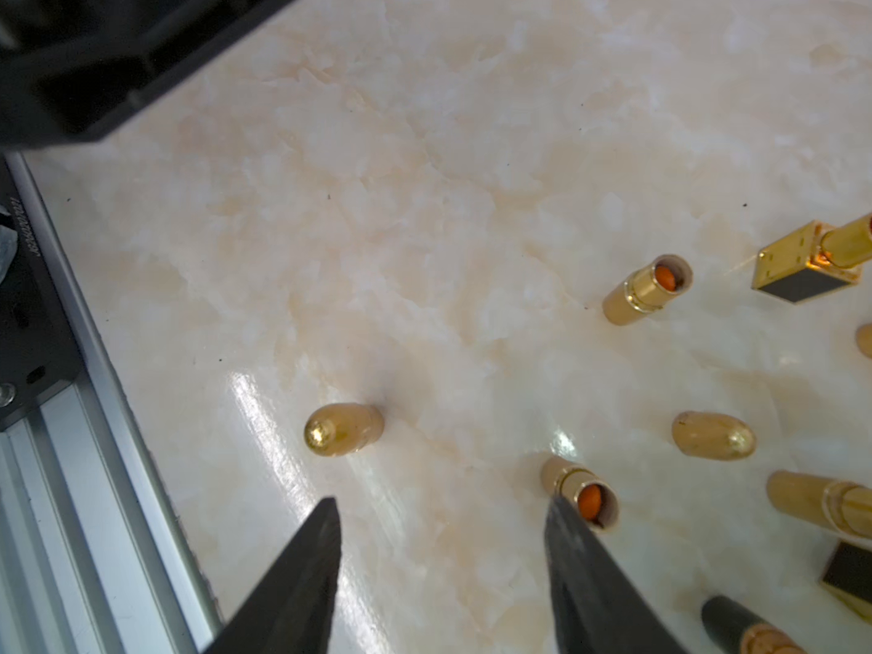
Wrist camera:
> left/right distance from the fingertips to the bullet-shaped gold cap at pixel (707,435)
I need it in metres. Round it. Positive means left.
-0.11
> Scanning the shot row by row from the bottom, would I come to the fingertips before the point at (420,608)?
nope
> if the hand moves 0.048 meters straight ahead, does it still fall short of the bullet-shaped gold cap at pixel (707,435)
yep
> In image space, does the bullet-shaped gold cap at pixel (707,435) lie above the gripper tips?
yep
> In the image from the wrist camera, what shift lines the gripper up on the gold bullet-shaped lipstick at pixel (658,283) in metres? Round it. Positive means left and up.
[-0.09, 0.02]
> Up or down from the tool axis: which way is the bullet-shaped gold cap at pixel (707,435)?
down
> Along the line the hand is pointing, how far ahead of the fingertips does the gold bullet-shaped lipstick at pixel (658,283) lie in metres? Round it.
0.09
